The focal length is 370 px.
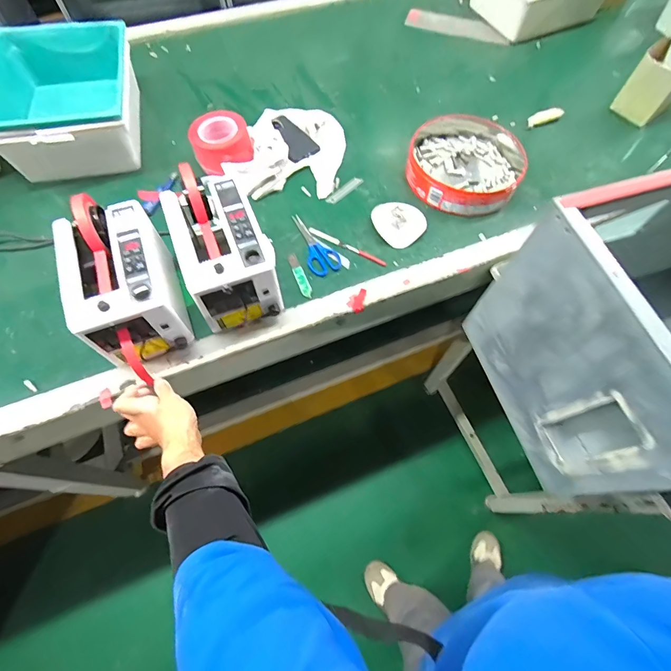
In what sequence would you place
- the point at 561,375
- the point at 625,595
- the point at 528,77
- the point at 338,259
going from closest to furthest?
1. the point at 625,595
2. the point at 561,375
3. the point at 338,259
4. the point at 528,77

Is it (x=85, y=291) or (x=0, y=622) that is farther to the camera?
(x=0, y=622)

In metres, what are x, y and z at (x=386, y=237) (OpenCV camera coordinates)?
(0.102, -0.196, 0.736)

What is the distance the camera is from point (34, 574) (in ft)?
3.856

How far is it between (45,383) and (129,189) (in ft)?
1.369

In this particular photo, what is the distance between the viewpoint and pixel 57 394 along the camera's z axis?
606 mm

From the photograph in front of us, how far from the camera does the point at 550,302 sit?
436 millimetres

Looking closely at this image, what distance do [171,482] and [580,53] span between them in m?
1.290

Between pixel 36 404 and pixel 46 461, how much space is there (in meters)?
0.307

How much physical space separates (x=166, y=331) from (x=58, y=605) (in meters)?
1.247

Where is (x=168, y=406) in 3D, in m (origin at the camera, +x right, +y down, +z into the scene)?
(-0.211, 0.089, 0.465)

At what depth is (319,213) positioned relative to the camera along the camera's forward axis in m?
0.766

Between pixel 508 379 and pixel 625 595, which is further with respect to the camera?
pixel 508 379

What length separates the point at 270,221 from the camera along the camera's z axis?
2.495 ft

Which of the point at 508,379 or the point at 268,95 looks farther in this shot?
the point at 268,95

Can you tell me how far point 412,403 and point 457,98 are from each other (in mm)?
959

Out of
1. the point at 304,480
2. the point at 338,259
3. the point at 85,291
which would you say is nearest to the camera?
the point at 85,291

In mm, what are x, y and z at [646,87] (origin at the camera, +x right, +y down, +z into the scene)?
(669, -533, 793)

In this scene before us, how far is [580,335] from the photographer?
40.5 centimetres

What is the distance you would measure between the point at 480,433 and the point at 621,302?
2.959 ft

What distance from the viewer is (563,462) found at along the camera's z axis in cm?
50.1

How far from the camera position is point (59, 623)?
1.189m

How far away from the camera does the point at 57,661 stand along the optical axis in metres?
1.156
